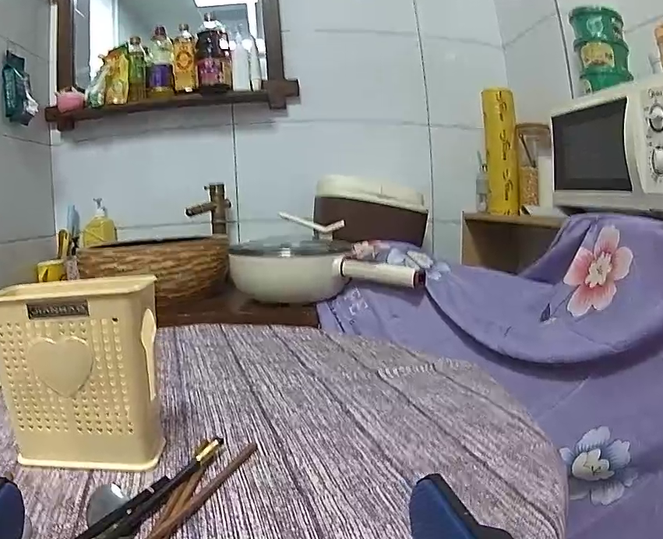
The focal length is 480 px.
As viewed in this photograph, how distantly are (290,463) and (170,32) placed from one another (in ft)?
4.53

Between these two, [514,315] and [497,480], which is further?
[514,315]

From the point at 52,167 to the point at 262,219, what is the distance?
69.8 centimetres

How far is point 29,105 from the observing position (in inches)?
42.13

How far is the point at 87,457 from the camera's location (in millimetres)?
342

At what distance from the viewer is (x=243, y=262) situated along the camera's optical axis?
3.334ft

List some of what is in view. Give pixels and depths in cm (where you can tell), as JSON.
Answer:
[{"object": "cream perforated utensil holder", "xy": [82, 374], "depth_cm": 33.0}, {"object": "purple striped cloth", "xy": [294, 459], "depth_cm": 38.2}, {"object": "basket basin", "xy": [160, 265]}, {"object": "pan", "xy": [283, 277], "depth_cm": 99.2}]

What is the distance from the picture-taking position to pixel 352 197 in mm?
1197

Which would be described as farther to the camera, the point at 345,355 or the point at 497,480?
the point at 345,355

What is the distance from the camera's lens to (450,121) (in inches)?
57.06

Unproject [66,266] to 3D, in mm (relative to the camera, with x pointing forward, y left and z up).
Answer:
(1228, 751, 25)

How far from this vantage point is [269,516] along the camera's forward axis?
11.60 inches

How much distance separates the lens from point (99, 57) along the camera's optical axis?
1.31m

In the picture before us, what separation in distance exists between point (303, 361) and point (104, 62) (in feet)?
3.77

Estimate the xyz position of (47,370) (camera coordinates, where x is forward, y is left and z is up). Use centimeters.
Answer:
(32.4, 22.1, -7.6)

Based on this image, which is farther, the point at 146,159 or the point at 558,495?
the point at 146,159

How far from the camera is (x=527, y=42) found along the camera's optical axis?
1.27m

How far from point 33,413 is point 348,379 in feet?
1.19
